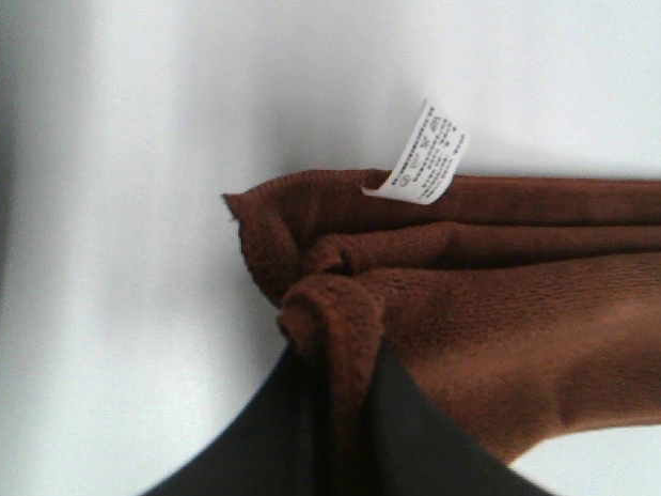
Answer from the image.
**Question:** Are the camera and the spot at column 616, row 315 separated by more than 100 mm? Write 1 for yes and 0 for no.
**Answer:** 1

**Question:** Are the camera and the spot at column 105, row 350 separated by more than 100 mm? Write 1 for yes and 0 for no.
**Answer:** 1

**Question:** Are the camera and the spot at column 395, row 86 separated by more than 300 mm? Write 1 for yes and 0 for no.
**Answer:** 0

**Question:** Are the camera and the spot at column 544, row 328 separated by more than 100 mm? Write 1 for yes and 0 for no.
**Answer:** 1

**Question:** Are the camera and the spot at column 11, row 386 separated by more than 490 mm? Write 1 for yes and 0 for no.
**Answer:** 0

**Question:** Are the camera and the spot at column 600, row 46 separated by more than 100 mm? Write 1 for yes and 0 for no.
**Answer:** 1

